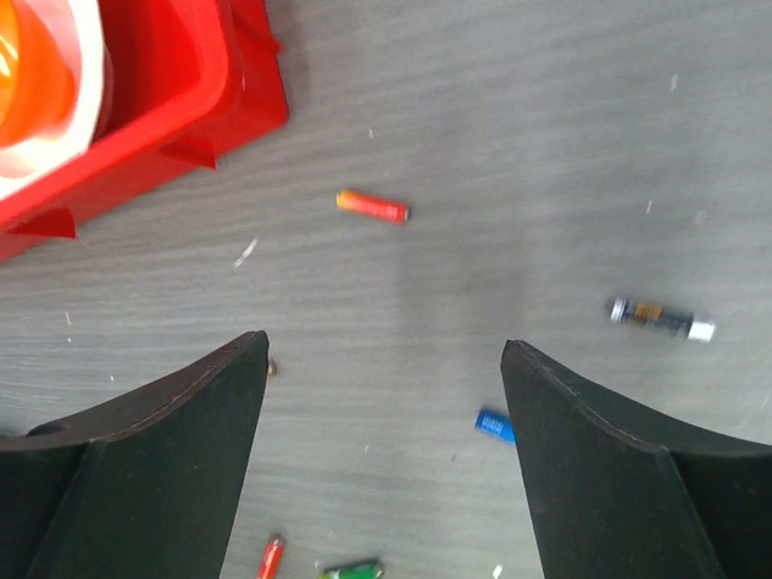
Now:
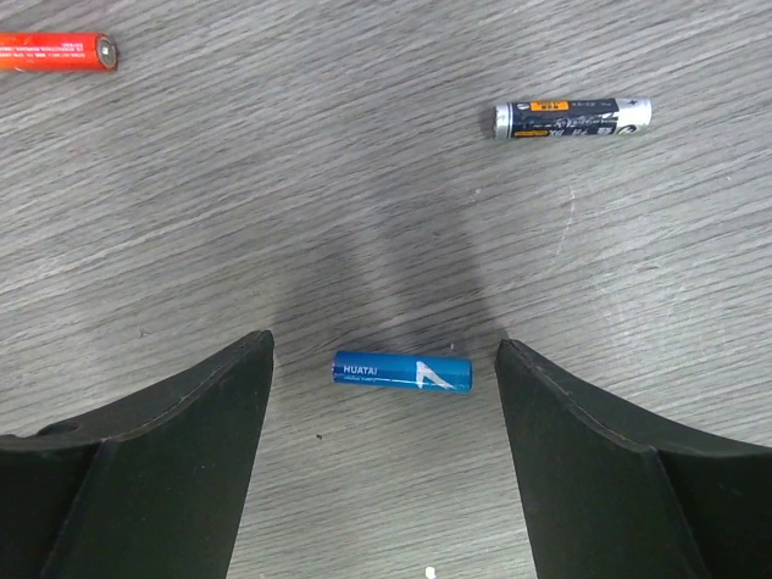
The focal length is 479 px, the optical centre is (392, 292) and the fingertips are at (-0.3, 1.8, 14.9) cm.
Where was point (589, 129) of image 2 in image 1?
[671, 328]
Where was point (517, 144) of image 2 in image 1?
[625, 323]
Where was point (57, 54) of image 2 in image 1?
[383, 212]
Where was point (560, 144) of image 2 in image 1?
[652, 331]
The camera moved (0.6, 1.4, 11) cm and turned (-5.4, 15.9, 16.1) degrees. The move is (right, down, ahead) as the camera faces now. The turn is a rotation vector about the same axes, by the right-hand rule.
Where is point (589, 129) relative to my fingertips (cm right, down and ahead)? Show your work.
Same point in image 1: (671, 328)
Lens distortion: small
With the camera's turn undone = (671, 328) rotated by (5.4, -15.9, -16.1) degrees = (510, 229)
Parallax in y = 229 - 129 = 100 px
Pixels from centre = 229 - 292 = -63 px
Depth = (focal length * move down - pixels from centre * move ahead) / parallax = (479 * 1.4 - (-63) * 11) / 100 = (670.6 - (-693)) / 100 = 1363.6 / 100 = 13.6 cm
Right of the camera = (x - centre x) * depth / focal length = (589 - 392) * 13.6 / 479 = 5.6 cm
Down from the camera = (y - centre y) * depth / focal length = (129 - 292) * 13.6 / 479 = -4.6 cm
From the fingertips = (right, down, depth) - fingertips = (5.6, -4.6, 13.6) - (-0.3, 1.8, 14.9) = (5.9, -6.4, -1.3) cm
Between the fingers? no
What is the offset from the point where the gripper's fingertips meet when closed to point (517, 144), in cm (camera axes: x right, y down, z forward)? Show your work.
Same point in image 1: (625, 323)
Lens distortion: small
With the camera's turn undone = (625, 323) rotated by (5.4, -15.9, -16.1) degrees = (472, 235)
Parallax in y = 235 - 144 = 91 px
Pixels from centre = 235 - 292 = -57 px
Depth = (focal length * move down - pixels from centre * move ahead) / parallax = (479 * 1.4 - (-57) * 11) / 91 = (670.6 - (-627)) / 91 = 1297.6 / 91 = 14.3 cm
Right of the camera = (x - centre x) * depth / focal length = (517 - 392) * 14.3 / 479 = 3.7 cm
Down from the camera = (y - centre y) * depth / focal length = (144 - 292) * 14.3 / 479 = -4.4 cm
From the fingertips = (right, down, depth) - fingertips = (3.7, -4.4, 14.3) - (-0.3, 1.8, 14.9) = (4.0, -6.2, -0.6) cm
Between the fingers? no
